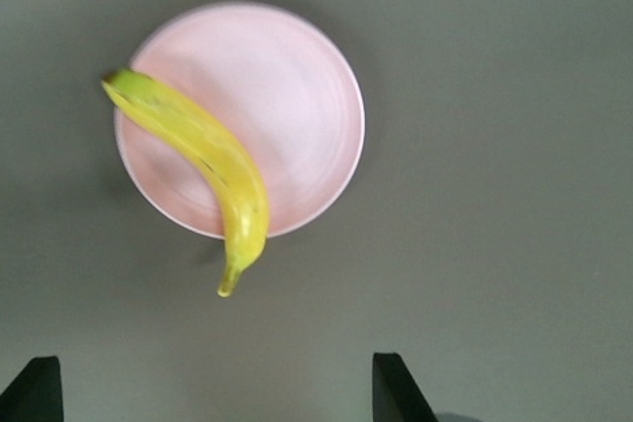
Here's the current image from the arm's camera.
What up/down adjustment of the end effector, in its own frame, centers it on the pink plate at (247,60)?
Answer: Go 12 centimetres up.
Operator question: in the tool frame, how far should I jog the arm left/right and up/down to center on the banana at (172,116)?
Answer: It's 5 centimetres left and 7 centimetres up in the gripper's frame.
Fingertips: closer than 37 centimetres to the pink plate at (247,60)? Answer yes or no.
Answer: yes
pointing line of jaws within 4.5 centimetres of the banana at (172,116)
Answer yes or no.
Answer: no
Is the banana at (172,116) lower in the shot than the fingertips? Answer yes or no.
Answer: No.
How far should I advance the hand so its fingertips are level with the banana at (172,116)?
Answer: I'd say 23 centimetres.
